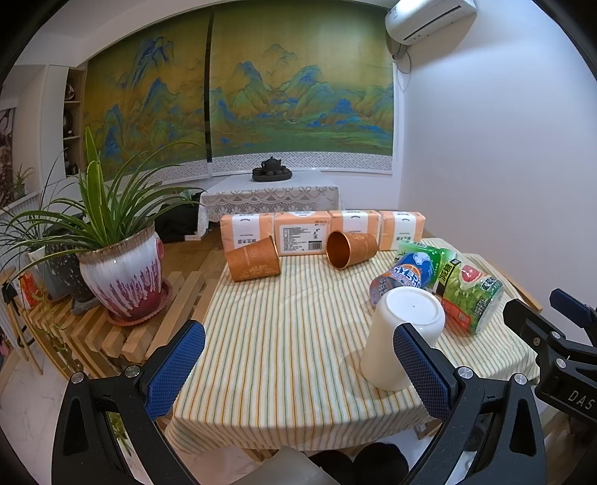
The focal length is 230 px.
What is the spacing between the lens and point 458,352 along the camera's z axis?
0.775 feet

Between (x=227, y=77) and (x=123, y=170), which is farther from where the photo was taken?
(x=227, y=77)

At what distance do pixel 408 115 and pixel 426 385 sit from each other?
6.529ft

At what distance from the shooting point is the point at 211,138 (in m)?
1.54

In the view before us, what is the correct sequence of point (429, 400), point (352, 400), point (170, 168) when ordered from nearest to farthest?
point (429, 400), point (352, 400), point (170, 168)

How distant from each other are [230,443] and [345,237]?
36.9 cm

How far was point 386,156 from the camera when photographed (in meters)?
1.69

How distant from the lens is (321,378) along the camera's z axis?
229 mm

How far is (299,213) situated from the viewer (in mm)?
467

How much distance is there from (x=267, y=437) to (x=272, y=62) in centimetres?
200.1

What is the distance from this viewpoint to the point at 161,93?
128.5cm

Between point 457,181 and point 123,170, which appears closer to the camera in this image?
point 123,170

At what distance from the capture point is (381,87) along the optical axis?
4.610ft

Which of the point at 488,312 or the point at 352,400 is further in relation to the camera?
the point at 488,312

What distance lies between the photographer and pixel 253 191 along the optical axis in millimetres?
1094

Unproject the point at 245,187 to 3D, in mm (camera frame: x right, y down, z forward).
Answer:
(-285, -353, 1159)

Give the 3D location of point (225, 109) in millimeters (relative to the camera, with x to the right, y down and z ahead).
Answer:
(-567, -1113, 1449)

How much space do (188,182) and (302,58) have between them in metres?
1.37

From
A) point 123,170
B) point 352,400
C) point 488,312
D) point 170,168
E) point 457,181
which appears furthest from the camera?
point 170,168

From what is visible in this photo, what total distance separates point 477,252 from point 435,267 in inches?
35.99

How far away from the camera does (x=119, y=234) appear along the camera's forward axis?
27.7cm

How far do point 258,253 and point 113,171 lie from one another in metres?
2.18

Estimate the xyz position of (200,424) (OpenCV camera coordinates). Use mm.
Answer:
(-102, 176, 172)
